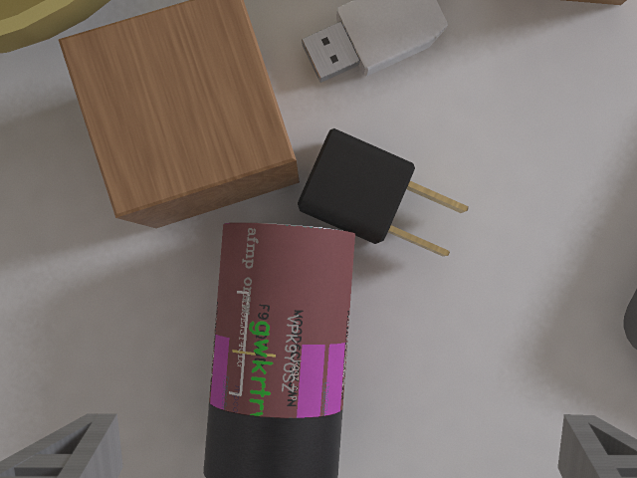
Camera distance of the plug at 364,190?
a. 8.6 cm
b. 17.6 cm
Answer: b
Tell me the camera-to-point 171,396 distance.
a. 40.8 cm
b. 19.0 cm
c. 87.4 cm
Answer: b
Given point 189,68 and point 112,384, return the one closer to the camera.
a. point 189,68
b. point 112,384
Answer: a
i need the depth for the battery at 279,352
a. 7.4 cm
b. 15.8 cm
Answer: b
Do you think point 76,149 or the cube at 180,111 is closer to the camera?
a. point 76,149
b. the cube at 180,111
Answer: b
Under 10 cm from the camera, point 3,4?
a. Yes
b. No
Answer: b
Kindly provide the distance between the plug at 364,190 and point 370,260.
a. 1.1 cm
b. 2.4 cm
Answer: b
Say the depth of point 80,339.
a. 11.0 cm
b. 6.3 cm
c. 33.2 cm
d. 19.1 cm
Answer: d
